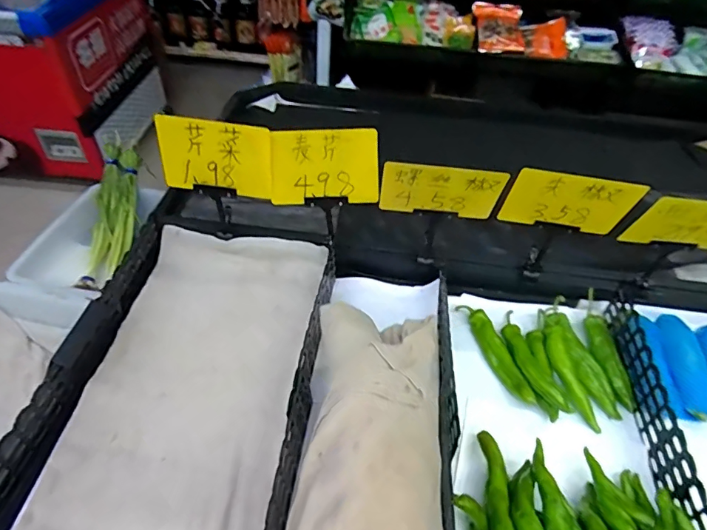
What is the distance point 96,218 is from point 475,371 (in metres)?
1.064

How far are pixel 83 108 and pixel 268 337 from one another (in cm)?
172.1

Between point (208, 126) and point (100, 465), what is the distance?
1.898ft

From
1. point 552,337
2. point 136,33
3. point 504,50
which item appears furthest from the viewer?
point 136,33

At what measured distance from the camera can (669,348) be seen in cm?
83.9

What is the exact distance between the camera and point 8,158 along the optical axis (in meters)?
2.258

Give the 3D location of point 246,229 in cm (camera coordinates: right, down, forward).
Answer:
(-23.3, -7.8, 101.4)

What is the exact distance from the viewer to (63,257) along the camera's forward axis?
48.57 inches

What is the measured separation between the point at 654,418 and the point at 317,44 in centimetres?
196.2

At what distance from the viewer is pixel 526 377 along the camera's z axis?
808 millimetres

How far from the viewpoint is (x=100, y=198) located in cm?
124.6

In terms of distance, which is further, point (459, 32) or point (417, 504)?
point (459, 32)

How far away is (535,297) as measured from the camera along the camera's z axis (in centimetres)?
100.1

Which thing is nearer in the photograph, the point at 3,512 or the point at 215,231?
the point at 3,512

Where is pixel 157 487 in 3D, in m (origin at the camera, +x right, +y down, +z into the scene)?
(-0.295, 0.334, 0.698)

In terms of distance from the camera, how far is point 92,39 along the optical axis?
2001 mm

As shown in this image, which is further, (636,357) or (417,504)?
(636,357)

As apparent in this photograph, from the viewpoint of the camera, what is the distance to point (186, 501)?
692 millimetres

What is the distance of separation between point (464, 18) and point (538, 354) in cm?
178.0

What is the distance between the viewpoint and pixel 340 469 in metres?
0.515

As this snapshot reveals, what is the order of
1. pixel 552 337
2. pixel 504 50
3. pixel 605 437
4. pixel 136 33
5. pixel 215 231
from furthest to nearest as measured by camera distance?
1. pixel 136 33
2. pixel 504 50
3. pixel 215 231
4. pixel 552 337
5. pixel 605 437

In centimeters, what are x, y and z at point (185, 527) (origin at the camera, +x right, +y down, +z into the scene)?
(-24.3, 37.9, 67.2)

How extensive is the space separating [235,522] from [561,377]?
581mm
